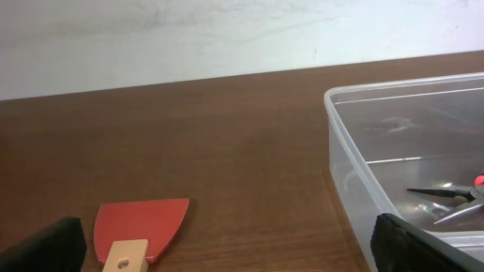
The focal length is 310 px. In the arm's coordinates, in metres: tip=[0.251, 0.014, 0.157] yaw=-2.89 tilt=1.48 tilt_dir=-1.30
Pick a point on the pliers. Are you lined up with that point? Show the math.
Pliers: at (483, 201)
Going straight down, the gripper lands: below the picture
Offset right in the picture ≈ 0.217 m
Offset up in the picture ≈ 0.136 m
Picture right, in the arm's axes = (cos(yaw), sin(yaw)) = (cos(-2.89), sin(-2.89)) = (-0.969, -0.249)
Picture up, in the arm's axes = (-sin(yaw), cos(yaw)) = (0.249, -0.969)
Move = offset right × picture right + offset up × picture up = 0.217 × (-0.969, -0.249) + 0.136 × (0.249, -0.969) = (-0.176, -0.186) m
New position = tip + move = (0.251, 0.014) + (-0.176, -0.186) = (0.075, -0.172) m
Length of the move = √((-0.176)² + (-0.186)²) = 0.256 m
Lined up (within 0.02 m)? 0.256 ≥ 0.02, so no
